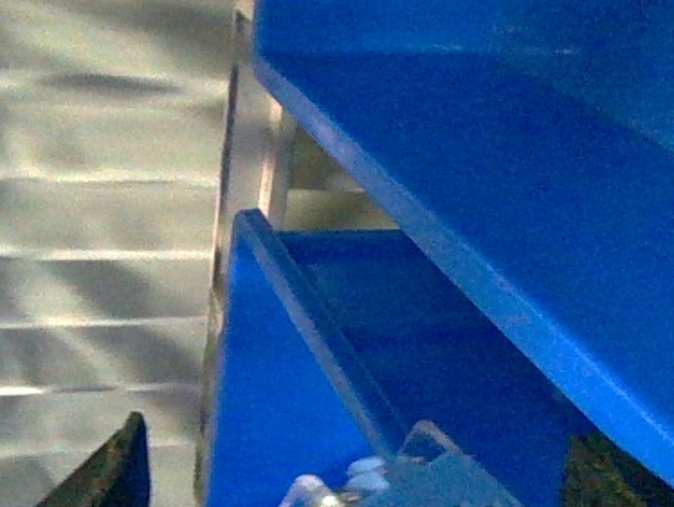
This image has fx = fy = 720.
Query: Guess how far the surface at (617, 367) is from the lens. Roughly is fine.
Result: roughly 20 cm
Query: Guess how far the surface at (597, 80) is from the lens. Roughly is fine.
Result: roughly 43 cm
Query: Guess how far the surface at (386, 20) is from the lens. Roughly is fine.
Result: roughly 47 cm
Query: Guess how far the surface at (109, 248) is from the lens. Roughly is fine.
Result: roughly 109 cm
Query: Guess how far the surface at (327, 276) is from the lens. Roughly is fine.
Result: roughly 45 cm
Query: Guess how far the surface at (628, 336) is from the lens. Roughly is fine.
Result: roughly 22 cm
